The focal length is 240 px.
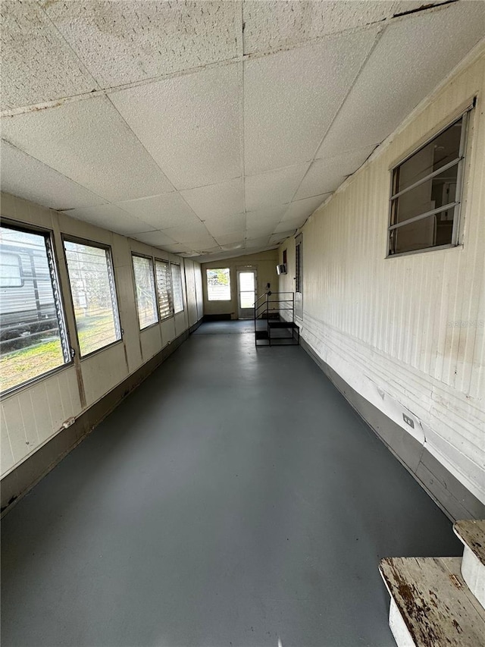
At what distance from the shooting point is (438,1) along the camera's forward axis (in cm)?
91

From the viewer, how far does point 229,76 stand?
1.11 metres

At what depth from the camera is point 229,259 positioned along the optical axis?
9.49 metres

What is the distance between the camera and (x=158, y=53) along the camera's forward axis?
946 millimetres

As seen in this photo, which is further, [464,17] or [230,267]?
[230,267]

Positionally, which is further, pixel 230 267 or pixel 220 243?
pixel 230 267

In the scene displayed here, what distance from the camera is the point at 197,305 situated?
28.3 ft

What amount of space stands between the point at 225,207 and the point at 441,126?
2179 millimetres

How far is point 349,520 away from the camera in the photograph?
1.58 m

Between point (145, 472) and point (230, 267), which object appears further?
point (230, 267)

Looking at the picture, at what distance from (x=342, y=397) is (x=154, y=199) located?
3.24 meters

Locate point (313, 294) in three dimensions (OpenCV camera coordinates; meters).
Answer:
(1.36, -0.55, 4.70)

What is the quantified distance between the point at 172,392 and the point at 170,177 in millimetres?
2779

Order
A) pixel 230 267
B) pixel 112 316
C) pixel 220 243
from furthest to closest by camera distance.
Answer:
pixel 230 267, pixel 220 243, pixel 112 316

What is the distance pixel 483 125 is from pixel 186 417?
330 cm

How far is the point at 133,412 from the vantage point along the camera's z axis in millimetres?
3084

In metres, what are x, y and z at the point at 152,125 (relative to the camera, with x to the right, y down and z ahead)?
(-0.50, -1.09, 1.34)

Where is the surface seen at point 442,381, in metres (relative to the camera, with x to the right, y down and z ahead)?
(1.28, 0.37, 1.56)

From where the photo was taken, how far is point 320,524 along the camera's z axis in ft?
5.14

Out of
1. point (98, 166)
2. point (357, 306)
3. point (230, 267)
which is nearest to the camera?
point (98, 166)

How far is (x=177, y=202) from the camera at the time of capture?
103 inches

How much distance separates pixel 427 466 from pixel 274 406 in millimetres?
1638

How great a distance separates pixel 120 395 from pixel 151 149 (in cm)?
299
